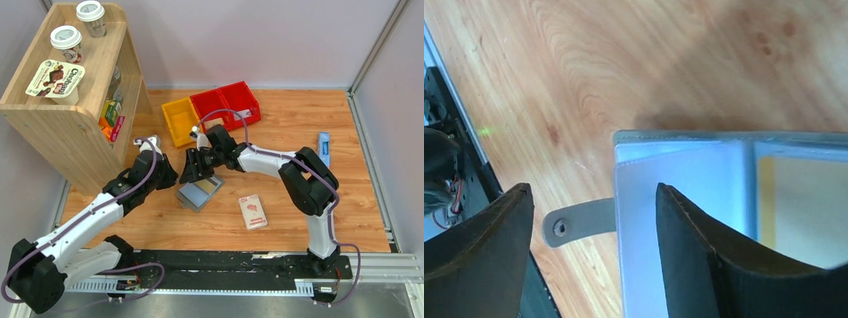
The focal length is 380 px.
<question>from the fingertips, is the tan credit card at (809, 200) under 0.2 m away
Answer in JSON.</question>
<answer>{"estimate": true}</answer>
